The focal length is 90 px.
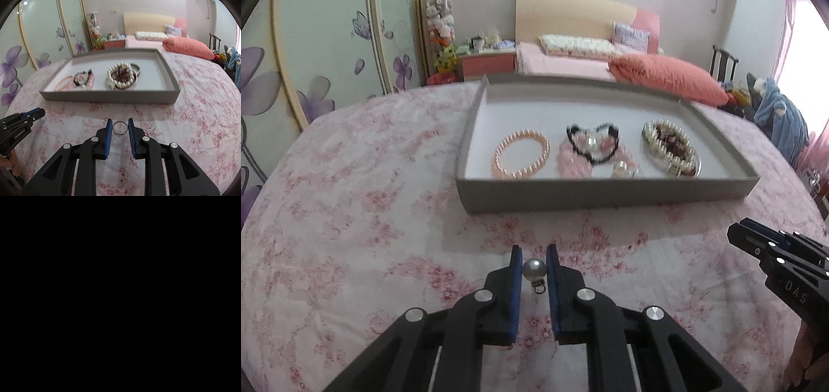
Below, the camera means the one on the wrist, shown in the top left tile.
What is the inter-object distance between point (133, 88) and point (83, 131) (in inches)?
5.01

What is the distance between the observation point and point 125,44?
142.1 cm

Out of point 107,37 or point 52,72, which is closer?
point 52,72

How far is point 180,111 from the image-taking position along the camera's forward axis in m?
0.140

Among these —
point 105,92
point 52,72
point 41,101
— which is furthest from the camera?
point 52,72

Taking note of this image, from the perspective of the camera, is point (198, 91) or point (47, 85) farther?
point (47, 85)

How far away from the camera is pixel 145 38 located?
1.401 metres

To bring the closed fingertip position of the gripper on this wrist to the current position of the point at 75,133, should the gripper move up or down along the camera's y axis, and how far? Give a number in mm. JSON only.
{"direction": "down", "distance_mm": 24}

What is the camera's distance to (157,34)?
141.1 centimetres

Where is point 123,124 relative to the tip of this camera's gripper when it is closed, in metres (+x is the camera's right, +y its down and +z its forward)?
(0.003, 0.003, 0.006)

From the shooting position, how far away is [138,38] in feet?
4.668

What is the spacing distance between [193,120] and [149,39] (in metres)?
1.730

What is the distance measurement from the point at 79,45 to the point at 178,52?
1.725m

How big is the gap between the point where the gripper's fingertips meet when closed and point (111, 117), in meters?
0.026

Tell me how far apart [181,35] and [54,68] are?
236.6cm

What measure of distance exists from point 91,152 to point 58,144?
113 millimetres

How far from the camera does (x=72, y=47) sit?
4.287ft

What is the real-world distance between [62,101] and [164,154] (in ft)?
0.731

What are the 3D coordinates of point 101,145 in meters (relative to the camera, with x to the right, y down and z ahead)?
(-0.017, 0.042, 0.073)

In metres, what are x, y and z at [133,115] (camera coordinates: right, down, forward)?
(0.021, 0.028, 0.150)

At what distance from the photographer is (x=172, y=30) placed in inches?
54.41

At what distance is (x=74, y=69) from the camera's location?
29.0 cm

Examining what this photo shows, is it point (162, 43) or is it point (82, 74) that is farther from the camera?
point (162, 43)

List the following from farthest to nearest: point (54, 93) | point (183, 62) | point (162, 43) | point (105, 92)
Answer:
point (162, 43), point (183, 62), point (54, 93), point (105, 92)

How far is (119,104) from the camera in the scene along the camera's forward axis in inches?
6.57

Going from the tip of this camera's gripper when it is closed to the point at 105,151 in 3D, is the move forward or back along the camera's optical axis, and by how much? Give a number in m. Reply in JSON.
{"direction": "back", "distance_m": 0.063}

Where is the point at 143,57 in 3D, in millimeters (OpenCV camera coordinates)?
(75, -132, 280)
